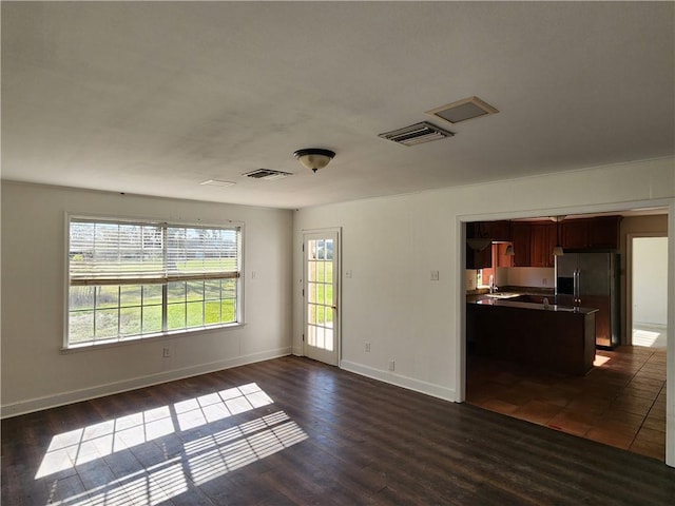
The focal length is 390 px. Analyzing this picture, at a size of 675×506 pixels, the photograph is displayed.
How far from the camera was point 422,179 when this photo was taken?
3.99m

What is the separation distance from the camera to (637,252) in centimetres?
910

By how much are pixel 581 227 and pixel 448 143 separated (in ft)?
20.2

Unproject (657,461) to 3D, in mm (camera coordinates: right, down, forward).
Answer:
(2585, 1682, 3123)

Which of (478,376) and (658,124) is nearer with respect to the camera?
(658,124)

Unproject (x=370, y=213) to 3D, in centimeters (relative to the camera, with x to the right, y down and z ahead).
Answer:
(46, -55, 539)

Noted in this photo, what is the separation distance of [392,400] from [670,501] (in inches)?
96.7

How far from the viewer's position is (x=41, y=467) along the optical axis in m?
3.05

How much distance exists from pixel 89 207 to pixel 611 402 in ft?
21.0

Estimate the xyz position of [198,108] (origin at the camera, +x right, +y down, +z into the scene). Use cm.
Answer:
(-74, -77, 205)

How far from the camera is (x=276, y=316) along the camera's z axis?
643cm

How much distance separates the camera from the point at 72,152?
292cm

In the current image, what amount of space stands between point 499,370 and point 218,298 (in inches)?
168

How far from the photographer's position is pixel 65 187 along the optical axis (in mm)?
4363

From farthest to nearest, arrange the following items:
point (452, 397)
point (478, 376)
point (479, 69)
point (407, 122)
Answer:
point (478, 376) → point (452, 397) → point (407, 122) → point (479, 69)

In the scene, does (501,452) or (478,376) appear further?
(478,376)

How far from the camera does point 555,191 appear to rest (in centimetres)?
369

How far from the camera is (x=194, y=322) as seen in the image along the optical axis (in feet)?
18.1

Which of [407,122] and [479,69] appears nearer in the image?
[479,69]

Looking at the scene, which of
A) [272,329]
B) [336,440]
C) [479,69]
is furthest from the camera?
[272,329]

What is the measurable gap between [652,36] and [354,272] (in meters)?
4.46

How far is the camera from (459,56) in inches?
59.7

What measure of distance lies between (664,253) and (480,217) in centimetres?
754
